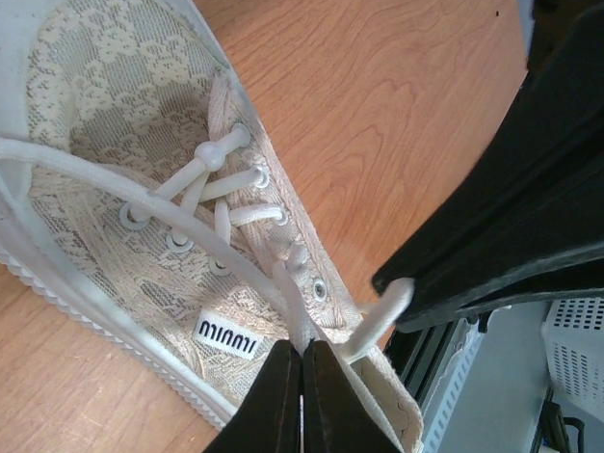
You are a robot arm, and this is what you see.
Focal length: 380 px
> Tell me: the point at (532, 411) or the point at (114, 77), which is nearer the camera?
The point at (114, 77), it seems.
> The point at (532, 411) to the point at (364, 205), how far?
Estimated: 598 millimeters.
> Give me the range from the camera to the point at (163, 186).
113 millimeters.
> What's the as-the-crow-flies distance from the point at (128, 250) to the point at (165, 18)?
roughly 71 millimeters
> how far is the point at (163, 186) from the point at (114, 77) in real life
Estimated: 37 millimeters.
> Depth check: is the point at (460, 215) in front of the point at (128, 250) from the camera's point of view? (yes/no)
Yes
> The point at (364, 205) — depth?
Depth: 272 millimeters.
